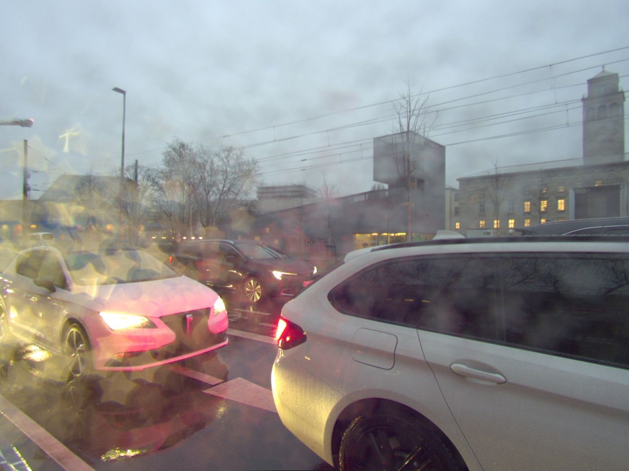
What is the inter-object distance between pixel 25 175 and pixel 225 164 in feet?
153

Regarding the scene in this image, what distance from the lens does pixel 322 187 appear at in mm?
25834

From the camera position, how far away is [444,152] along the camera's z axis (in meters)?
49.9

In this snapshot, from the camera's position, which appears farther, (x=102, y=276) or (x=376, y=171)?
(x=376, y=171)

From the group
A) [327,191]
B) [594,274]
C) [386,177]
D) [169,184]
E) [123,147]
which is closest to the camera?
[594,274]

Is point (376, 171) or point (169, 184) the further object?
point (169, 184)

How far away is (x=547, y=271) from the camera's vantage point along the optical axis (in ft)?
5.92

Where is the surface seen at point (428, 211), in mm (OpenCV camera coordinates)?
(13095, -2706, 45982)

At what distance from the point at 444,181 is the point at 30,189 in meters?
44.1

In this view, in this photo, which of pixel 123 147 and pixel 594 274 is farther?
pixel 123 147

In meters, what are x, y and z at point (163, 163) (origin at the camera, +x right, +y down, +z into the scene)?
(-24.91, -11.65, 63.58)

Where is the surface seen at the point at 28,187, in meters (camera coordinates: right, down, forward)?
(-24.31, -3.98, 32.29)

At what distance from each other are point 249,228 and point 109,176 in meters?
31.6

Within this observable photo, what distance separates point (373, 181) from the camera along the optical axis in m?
45.6

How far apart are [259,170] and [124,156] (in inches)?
2352

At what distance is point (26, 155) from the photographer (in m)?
32.6

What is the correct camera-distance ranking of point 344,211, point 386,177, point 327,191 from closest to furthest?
1. point 327,191
2. point 386,177
3. point 344,211

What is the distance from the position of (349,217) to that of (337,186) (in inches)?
873

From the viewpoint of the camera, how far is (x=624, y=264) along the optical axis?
5.32 feet

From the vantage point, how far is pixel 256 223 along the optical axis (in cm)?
5860

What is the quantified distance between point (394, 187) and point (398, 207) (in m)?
5.00

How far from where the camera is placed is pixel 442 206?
161 feet

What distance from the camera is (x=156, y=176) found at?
65.0 m
